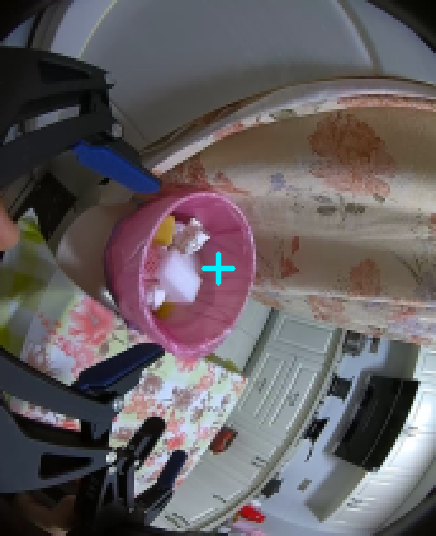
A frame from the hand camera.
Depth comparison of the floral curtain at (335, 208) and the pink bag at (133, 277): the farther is the floral curtain.
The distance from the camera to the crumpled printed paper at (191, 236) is 0.373 m.
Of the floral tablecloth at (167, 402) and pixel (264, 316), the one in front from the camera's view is the floral tablecloth at (167, 402).
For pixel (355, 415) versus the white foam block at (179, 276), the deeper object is pixel (355, 415).
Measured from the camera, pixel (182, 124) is 0.207 m away.
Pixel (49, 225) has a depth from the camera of 0.587 m.
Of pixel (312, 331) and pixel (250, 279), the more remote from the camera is pixel (312, 331).
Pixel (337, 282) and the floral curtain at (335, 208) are 0.144 m apart.
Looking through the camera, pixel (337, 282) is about 0.327 m away.
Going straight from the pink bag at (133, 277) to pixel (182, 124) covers 0.195 m.
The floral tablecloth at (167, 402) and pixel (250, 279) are 0.314 m apart.
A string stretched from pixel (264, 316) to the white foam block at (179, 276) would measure 1.759 m.
